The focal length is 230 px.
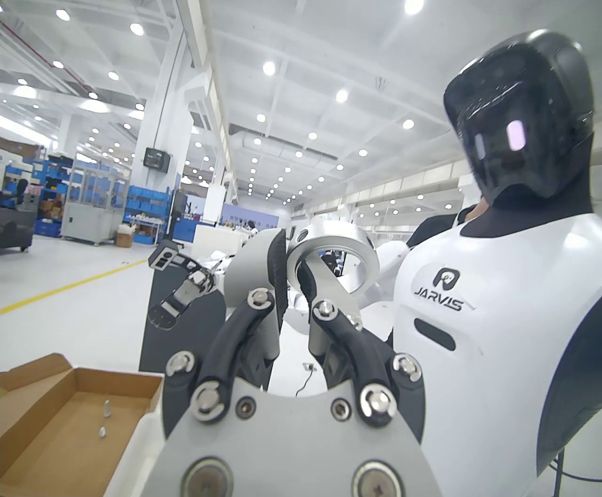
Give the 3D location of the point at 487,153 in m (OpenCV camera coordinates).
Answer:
(0.286, -0.145, 0.316)

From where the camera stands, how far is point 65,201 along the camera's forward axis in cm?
427.2

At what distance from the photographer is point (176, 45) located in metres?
5.011

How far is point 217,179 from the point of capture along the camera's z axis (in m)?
7.814

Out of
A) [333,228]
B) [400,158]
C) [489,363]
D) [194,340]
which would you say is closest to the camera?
[333,228]

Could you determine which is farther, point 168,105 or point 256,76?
point 256,76

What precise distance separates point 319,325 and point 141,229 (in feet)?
22.172

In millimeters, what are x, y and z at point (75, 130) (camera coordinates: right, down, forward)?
(-6219, -3456, 5901)

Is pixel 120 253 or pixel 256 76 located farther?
pixel 256 76

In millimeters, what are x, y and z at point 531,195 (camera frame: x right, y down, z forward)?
(333, -80, 292)

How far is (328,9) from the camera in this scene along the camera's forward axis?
4.236 metres

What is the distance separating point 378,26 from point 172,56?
15.588ft

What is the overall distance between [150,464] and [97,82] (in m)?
9.080

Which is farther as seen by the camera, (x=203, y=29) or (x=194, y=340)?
(x=203, y=29)

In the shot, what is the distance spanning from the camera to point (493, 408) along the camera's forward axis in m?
0.224

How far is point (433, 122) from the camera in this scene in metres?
6.074

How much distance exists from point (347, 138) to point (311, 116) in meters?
1.412

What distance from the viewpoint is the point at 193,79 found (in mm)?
5445

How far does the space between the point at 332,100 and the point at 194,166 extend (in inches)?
195.35

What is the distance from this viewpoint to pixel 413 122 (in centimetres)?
624.5

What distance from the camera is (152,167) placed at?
5.527 metres

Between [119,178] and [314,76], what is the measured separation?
537.4 cm

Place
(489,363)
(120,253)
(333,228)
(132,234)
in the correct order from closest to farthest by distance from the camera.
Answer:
(333,228) < (489,363) < (120,253) < (132,234)
